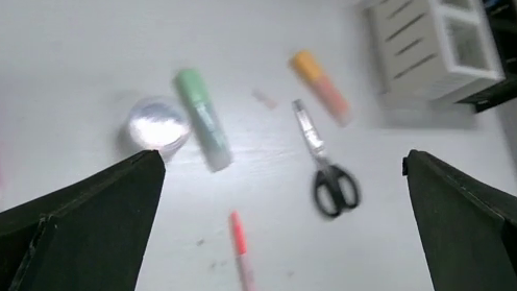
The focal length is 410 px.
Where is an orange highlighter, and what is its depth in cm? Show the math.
Location: (320, 82)
Opposite edges: (296, 53), (347, 122)
Span in pixels = √((347 - 296)² + (122 - 53)²) = 86 px
True span ≈ 11.7 cm
Distance = focal length · true span / span in pixels = 410 · 11.7 / 86 = 55.8 cm
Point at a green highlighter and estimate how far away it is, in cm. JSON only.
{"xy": [204, 131], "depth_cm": 45.3}
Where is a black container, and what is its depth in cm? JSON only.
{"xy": [510, 41], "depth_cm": 63.5}
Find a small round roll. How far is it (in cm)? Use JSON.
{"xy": [156, 124], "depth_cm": 39.4}
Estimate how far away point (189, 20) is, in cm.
50.2
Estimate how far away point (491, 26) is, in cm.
60.2
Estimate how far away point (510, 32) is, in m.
0.62
